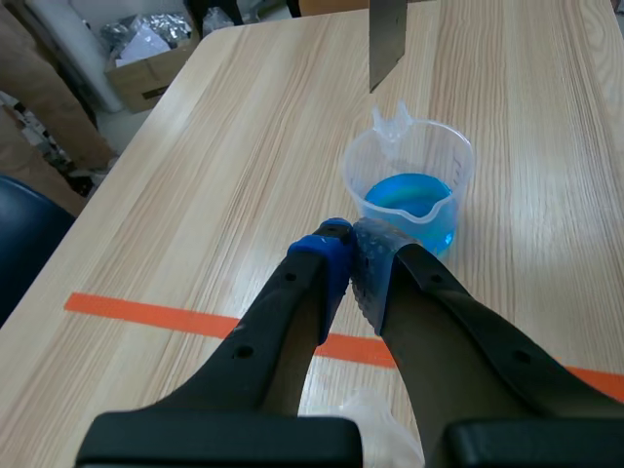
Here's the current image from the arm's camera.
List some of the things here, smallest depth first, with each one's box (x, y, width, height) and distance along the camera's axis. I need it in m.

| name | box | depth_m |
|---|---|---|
| translucent plastic object | [332, 389, 92, 79] | 0.248 |
| orange tape strip | [65, 292, 559, 111] | 0.290 |
| clear plastic measuring cup | [342, 101, 133, 154] | 0.330 |
| dark blue chair | [0, 175, 75, 152] | 0.487 |
| clear plastic bag | [100, 13, 91, 41] | 2.118 |
| cardboard box | [105, 32, 94, 80] | 2.154 |

